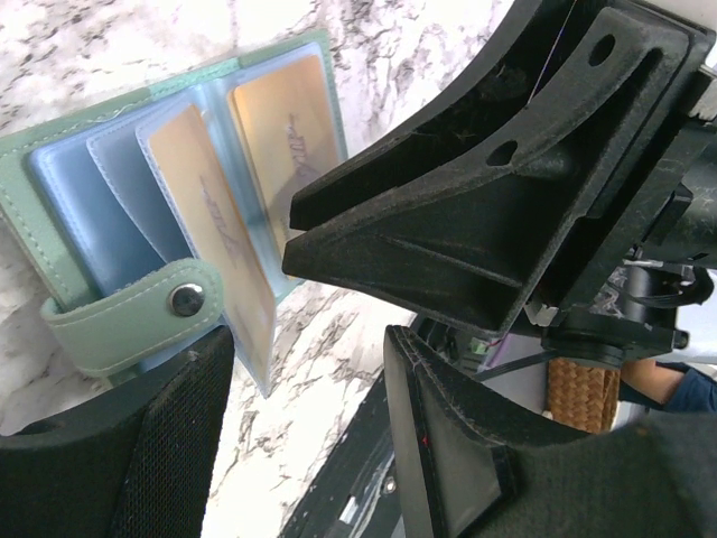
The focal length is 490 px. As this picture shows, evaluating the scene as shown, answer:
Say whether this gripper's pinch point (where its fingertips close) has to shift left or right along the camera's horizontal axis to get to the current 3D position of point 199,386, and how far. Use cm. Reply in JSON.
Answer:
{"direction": "left", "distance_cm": 1.9}

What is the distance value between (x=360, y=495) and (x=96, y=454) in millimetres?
286

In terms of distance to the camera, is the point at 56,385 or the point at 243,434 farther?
the point at 243,434

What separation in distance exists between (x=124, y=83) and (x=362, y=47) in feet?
0.480

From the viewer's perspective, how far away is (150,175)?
0.429 feet

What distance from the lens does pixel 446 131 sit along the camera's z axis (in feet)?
0.585

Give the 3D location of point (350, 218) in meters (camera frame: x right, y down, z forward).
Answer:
(-0.003, -0.016, 0.158)

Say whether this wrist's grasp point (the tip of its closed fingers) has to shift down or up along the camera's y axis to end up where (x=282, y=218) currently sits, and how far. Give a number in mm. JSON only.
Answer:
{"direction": "up", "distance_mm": 42}

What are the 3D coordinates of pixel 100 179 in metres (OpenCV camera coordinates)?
(-0.069, -0.024, 0.126)

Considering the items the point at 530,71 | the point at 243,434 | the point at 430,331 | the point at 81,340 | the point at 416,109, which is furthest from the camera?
the point at 430,331

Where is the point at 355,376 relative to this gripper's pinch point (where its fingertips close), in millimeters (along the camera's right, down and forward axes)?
(14, 44, 145)

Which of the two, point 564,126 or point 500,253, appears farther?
point 500,253

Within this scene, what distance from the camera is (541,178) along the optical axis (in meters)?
0.144

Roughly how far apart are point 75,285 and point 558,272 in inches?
5.86

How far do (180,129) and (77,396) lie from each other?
8.9 centimetres

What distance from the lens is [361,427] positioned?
308 millimetres

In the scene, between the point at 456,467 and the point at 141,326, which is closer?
the point at 456,467

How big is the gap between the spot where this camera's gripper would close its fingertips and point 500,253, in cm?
6.8

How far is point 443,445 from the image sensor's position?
0.077 metres

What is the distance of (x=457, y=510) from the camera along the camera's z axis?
2.70 inches

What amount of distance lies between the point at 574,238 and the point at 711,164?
0.044 meters

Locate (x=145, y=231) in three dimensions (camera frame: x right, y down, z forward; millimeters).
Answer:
(-60, -11, 133)

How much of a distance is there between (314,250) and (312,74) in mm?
90

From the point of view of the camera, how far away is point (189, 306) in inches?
4.95

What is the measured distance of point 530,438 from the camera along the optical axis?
6.6cm

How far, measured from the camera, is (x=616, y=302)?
341 mm

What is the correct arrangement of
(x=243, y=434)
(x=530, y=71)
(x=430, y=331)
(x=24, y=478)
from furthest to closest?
1. (x=430, y=331)
2. (x=243, y=434)
3. (x=530, y=71)
4. (x=24, y=478)
